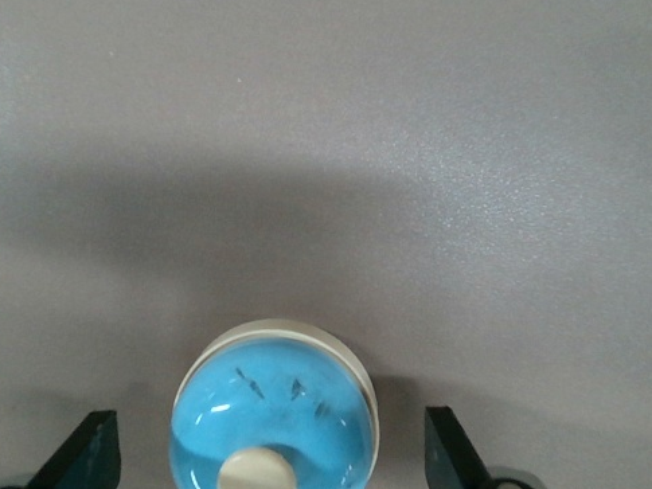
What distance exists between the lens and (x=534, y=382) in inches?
6.48

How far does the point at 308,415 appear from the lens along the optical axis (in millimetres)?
137

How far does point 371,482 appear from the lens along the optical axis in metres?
0.169

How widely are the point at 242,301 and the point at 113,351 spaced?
1.80 inches

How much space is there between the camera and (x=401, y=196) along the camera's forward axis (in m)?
0.160

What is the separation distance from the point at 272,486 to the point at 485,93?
126 millimetres

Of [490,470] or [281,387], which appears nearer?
[281,387]

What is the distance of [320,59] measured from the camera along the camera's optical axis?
0.515 feet

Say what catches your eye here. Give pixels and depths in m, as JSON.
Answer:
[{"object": "blue bell", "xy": [273, 448], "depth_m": 0.134}]

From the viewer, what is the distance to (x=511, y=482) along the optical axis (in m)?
0.109

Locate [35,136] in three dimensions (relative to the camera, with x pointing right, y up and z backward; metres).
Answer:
(-0.093, 0.035, -0.161)

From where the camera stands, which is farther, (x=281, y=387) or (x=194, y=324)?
(x=194, y=324)

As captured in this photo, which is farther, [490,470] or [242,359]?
[490,470]

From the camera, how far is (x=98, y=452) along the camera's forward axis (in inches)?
5.29

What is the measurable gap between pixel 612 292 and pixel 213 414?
0.405 ft

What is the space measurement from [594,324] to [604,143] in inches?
2.17

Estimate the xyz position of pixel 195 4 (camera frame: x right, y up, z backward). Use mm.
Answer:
(-40, 74, -156)

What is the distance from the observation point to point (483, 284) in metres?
0.162
